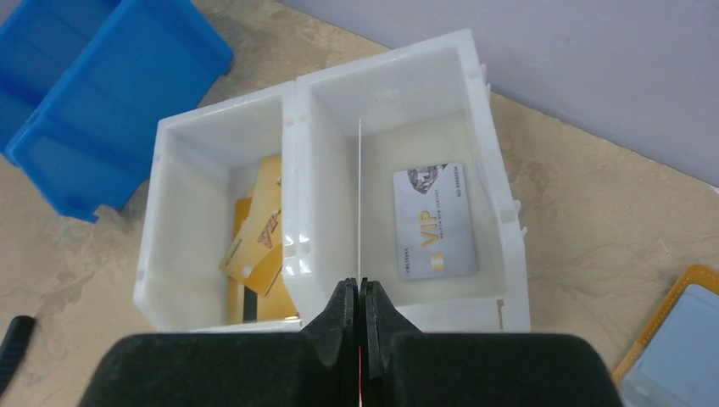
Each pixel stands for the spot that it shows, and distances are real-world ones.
Distance from pixel x=650, y=41 to pixel x=256, y=137? No need to be exact. Answer in a sentence.
Answer: I'd say 27 cm.
Distance from pixel x=126, y=144 to pixel x=53, y=226? No need to be exact. Answer in a sentence.
Answer: I'd say 16 cm.
Distance from pixel x=410, y=310 to pixel x=554, y=173? No need to be exact. Answer in a sentence.
Answer: I'd say 15 cm.
Say the depth of pixel x=53, y=226. No need to be exact. Answer in a sentence.
Answer: It's 41 cm away.
distance camera pixel x=256, y=137
No need to be exact. Tell me briefly.
Answer: Around 31 cm.
Are the camera and pixel x=410, y=310 less than 40 cm apart? Yes or no?
Answer: Yes
